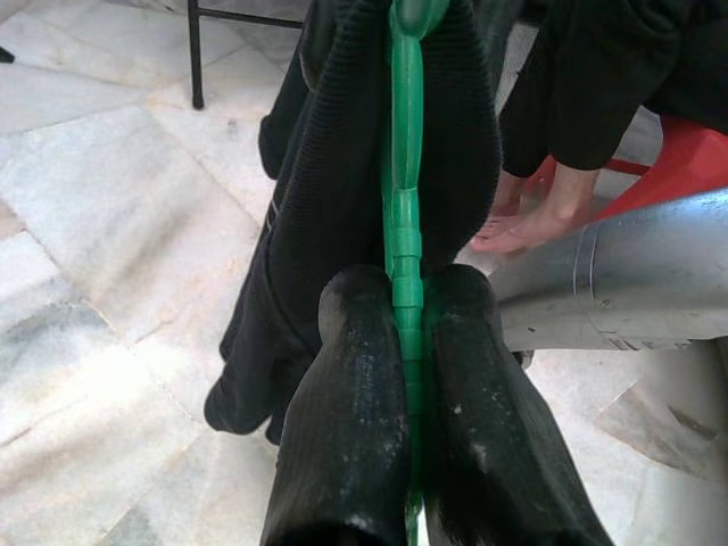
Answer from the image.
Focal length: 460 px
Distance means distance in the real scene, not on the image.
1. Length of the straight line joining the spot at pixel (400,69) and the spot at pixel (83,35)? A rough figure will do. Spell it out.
one thousand two hundred thirty-nine millimetres
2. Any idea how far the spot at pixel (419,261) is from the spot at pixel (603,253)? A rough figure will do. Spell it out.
two hundred thirty-eight millimetres
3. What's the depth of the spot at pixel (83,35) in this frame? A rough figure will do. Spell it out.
one thousand four millimetres
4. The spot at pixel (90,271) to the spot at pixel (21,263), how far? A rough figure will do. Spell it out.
one hundred thirteen millimetres
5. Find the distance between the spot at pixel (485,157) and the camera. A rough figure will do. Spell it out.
ninety-three millimetres
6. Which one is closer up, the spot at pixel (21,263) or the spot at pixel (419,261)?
the spot at pixel (419,261)
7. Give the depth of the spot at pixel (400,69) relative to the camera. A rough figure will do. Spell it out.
seventy-three millimetres
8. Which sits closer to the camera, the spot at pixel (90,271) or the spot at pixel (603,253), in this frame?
the spot at pixel (603,253)
